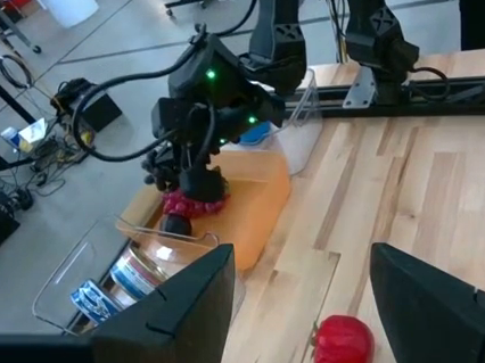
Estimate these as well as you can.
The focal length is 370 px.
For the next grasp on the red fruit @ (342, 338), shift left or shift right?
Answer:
right
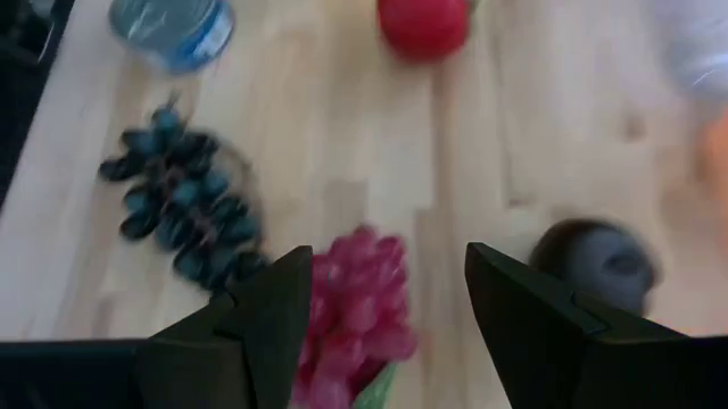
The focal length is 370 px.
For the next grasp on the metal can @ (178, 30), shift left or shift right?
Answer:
left
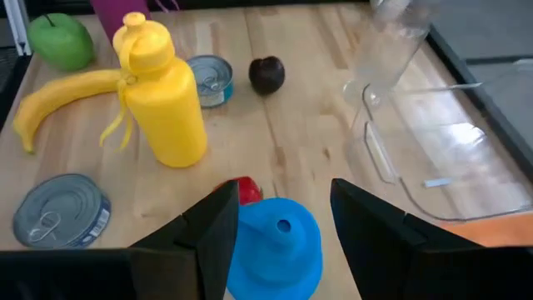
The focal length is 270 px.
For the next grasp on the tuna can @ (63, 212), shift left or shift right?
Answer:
left
